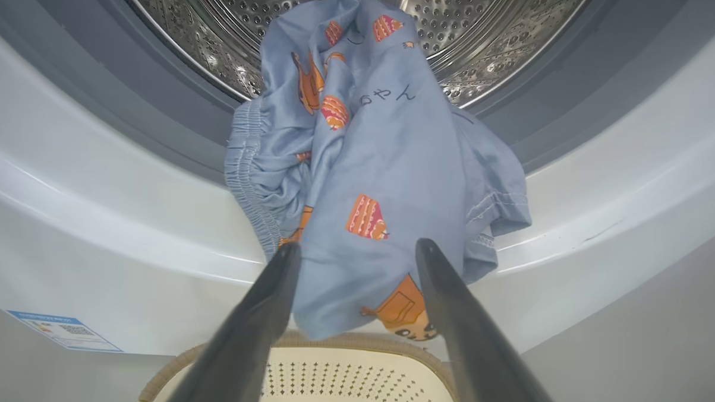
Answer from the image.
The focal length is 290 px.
The depth of the spot at (611, 197) is 0.162m.
The spot at (220, 230) lies at a distance from the spot at (101, 194) of about 0.063m.
The estimated depth of the spot at (220, 230) from the camera is 0.184m.
The spot at (371, 370) appears at a camera distance of 0.256m.
The camera depth at the spot at (101, 194) is 0.153m.
The depth of the spot at (82, 249) is 0.163m.
The estimated depth of the spot at (663, 132) from the camera is 0.137m.
The image puts the spot at (175, 250) at a depth of 0.182m.
